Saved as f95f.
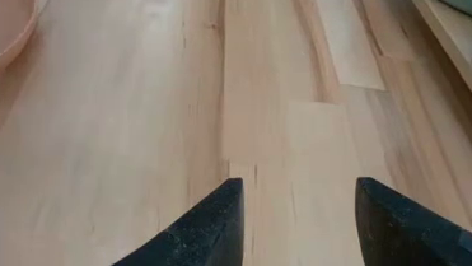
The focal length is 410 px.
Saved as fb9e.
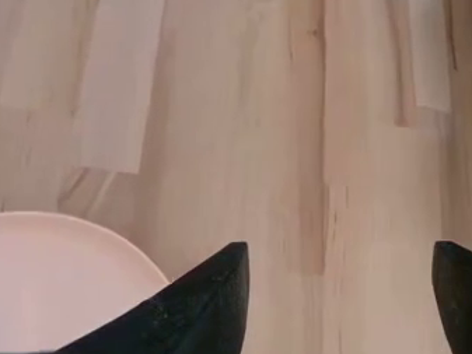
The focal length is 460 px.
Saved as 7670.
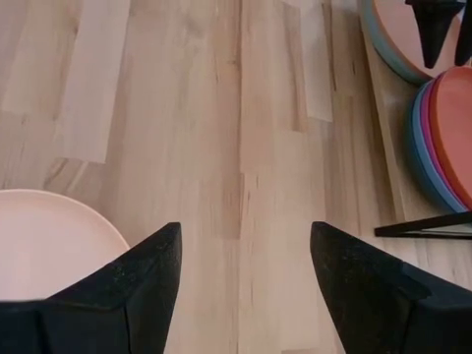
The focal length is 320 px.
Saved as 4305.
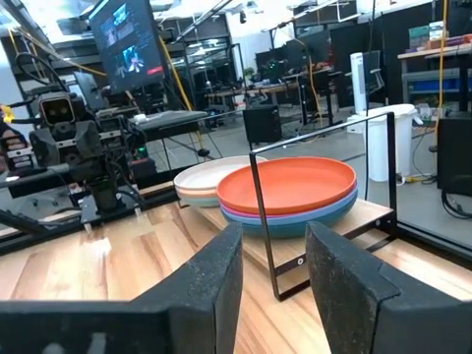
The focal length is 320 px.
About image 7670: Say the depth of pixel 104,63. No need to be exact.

~32 cm

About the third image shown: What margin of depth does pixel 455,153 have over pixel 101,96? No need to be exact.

~7 cm

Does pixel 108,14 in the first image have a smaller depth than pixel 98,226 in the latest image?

yes

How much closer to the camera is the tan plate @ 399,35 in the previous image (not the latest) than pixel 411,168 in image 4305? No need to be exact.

227 cm

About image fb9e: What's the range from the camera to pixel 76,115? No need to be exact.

~33 cm

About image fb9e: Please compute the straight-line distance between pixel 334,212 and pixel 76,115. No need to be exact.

~20 cm

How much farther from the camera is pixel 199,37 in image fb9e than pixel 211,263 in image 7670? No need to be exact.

6 cm

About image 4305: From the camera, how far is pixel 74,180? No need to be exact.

~68 cm

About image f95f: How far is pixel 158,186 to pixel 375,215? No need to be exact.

~16 cm

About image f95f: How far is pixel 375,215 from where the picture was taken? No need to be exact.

~9 cm

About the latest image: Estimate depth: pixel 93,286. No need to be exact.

~48 cm

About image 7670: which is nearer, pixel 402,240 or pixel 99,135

pixel 99,135

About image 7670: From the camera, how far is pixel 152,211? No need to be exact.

~30 cm

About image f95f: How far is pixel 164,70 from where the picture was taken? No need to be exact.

~30 cm

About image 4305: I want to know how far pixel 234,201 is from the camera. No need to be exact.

~45 cm

